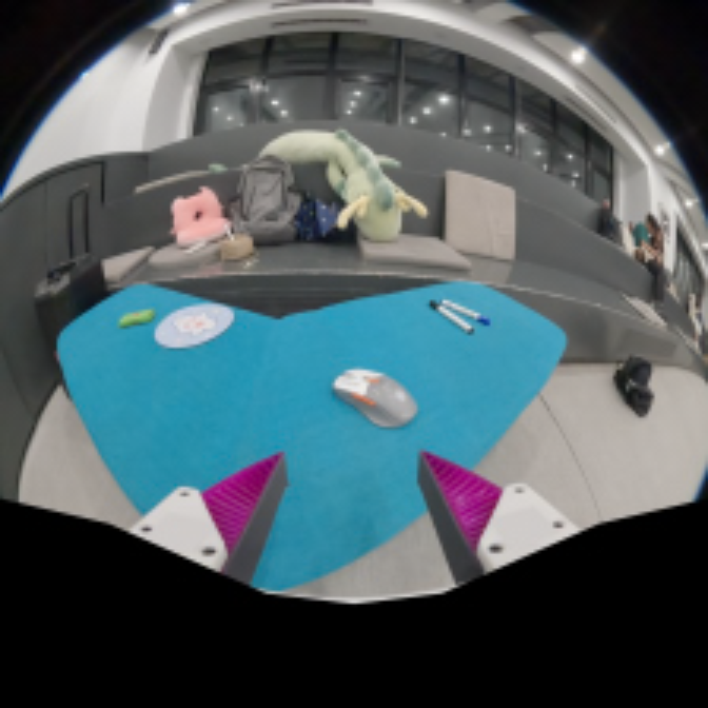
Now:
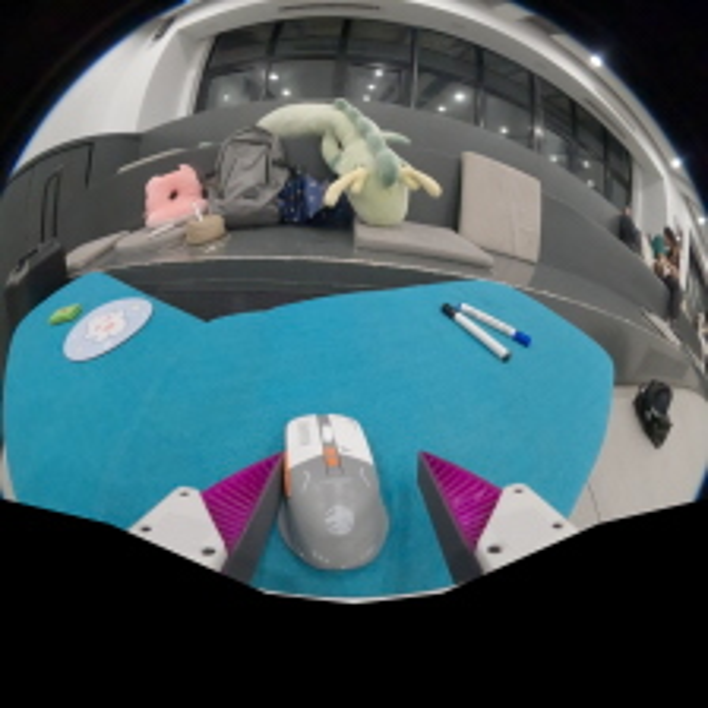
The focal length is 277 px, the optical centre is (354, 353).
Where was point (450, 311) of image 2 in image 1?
[435, 305]
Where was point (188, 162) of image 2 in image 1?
[207, 185]
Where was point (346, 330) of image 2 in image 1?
[372, 320]
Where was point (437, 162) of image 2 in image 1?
[424, 182]
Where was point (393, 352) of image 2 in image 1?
[401, 331]
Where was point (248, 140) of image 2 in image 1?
[265, 168]
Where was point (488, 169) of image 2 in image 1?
[468, 184]
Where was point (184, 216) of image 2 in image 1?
[214, 235]
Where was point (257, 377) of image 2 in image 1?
[330, 346]
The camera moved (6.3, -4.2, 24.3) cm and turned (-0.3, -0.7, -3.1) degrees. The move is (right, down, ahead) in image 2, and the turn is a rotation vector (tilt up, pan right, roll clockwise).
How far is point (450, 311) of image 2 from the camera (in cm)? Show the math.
Match in image 1: (435, 305)
Lens distortion: small
With the camera's turn undone = (435, 305) rotated by (0.3, 0.7, 3.1) degrees = (441, 308)
Shift in x = 441 - 450 = -9 px, too small to triangulate
Estimated depth ≈ 42.9 cm
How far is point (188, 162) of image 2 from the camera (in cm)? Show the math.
Match in image 1: (207, 185)
Lens distortion: too large to triangulate
Estimated depth ≈ 85.8 cm
